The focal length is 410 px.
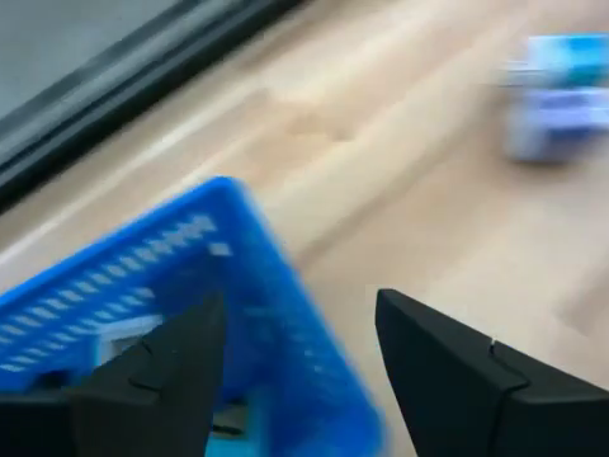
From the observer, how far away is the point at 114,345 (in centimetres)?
18.3

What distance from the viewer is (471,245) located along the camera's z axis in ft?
0.683

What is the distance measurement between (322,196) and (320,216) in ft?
0.039

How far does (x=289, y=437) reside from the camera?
170 millimetres

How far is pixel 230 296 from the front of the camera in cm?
19.2

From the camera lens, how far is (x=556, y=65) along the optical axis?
21.0 cm

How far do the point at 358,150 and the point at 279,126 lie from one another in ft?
0.158

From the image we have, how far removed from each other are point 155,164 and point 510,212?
194 millimetres

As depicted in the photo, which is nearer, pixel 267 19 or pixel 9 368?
pixel 9 368

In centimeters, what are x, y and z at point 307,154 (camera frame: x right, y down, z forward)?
(0.1, -4.2, 23.3)

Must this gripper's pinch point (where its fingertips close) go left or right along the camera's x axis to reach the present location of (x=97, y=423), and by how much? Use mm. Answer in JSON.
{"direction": "left", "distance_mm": 21}

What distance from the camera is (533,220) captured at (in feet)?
0.695

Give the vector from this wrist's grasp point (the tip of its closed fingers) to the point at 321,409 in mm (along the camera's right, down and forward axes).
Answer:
(7, 55, 60)

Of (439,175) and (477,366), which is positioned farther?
(439,175)

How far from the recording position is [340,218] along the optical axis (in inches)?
8.54

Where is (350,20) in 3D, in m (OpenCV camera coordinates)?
(0.029, -0.134, 0.268)

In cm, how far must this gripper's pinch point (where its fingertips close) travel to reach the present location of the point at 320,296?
9.4

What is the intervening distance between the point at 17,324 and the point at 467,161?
229 millimetres

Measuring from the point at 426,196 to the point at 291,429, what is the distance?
131mm

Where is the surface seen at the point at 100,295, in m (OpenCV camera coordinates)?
(-0.090, 0.029, 0.173)

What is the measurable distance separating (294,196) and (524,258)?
0.380 ft

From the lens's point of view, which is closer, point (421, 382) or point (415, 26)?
point (421, 382)

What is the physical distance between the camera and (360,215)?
217mm

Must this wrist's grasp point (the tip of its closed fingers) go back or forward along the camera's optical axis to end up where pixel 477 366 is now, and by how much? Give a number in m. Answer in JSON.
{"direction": "back", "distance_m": 0.042}

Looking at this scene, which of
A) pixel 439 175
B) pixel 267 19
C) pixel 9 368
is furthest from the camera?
pixel 267 19

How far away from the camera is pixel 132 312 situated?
18.8 centimetres

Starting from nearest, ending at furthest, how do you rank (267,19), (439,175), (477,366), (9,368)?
(477,366) < (9,368) < (439,175) < (267,19)
